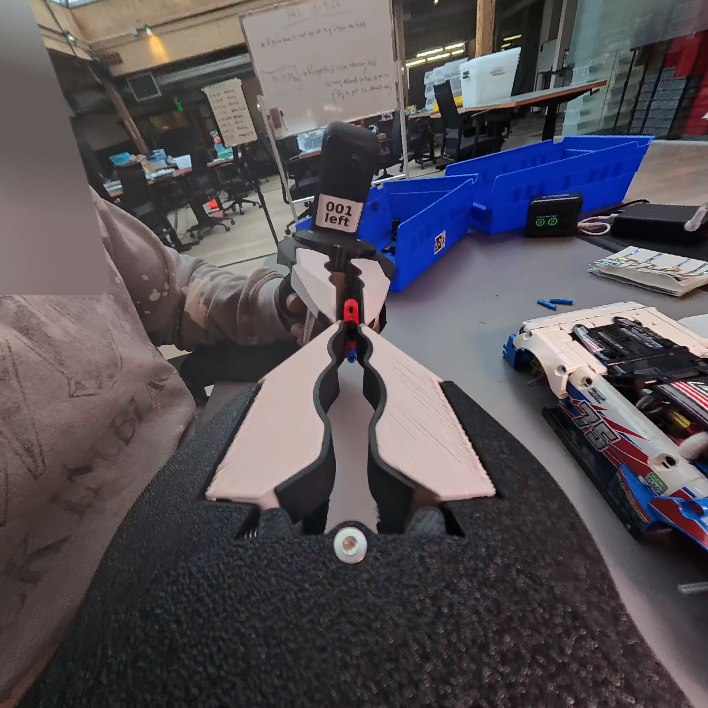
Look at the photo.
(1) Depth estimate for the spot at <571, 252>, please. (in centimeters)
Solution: 45.6
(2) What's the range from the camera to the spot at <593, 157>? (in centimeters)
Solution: 51.9
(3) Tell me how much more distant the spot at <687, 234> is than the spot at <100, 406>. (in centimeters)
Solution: 17.8
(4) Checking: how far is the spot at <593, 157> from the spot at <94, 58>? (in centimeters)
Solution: 745.5
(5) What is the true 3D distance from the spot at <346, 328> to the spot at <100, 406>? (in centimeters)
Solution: 22.1
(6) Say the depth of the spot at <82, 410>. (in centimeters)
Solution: 21.6
